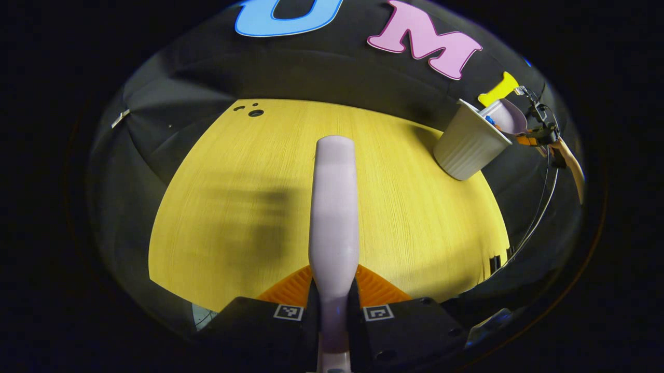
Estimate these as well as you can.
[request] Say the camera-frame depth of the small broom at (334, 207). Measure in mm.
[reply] 117mm
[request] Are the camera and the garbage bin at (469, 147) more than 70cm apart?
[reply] no
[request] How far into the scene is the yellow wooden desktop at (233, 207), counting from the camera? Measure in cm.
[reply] 27.4cm
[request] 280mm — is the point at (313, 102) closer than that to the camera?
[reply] no
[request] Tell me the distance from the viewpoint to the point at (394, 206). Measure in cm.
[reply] 33.9cm
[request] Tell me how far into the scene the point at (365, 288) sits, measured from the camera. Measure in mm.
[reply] 98mm
